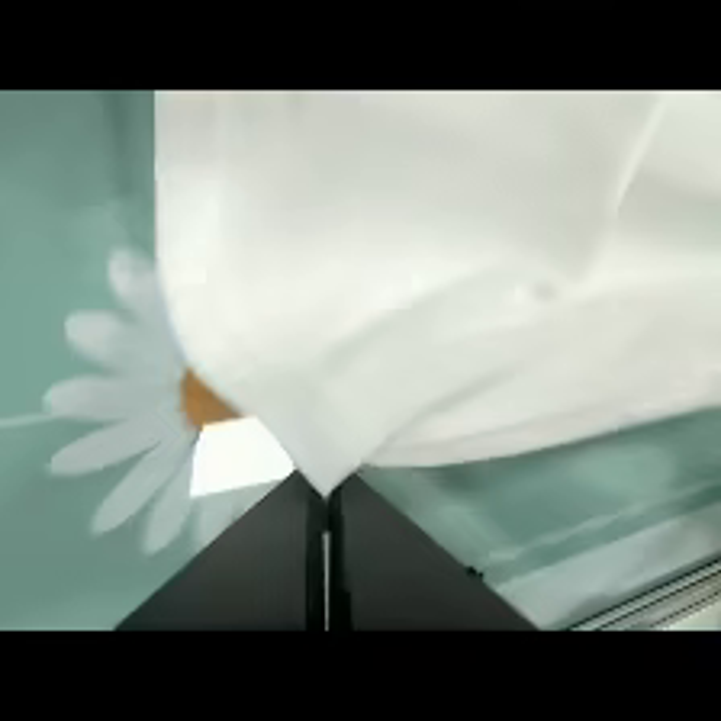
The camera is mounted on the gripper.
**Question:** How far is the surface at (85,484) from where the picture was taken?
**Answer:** 0.239 meters

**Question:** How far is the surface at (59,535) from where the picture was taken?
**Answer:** 0.242 meters

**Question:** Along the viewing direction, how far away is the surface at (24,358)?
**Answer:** 0.212 meters

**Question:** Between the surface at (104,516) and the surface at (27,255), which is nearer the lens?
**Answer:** the surface at (27,255)

